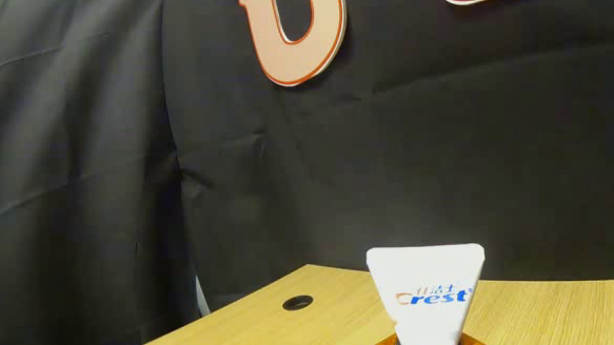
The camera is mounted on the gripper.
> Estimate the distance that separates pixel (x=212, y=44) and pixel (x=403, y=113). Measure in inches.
20.3 inches
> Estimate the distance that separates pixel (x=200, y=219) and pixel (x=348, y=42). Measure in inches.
21.4 inches
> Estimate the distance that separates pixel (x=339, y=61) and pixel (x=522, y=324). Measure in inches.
16.5 inches
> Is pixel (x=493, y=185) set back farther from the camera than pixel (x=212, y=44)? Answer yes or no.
no
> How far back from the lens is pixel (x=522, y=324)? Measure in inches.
9.7 inches
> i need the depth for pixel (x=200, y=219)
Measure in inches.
29.5 inches
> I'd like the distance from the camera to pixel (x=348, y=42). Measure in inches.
16.1 inches
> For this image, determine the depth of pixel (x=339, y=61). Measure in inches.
17.0 inches
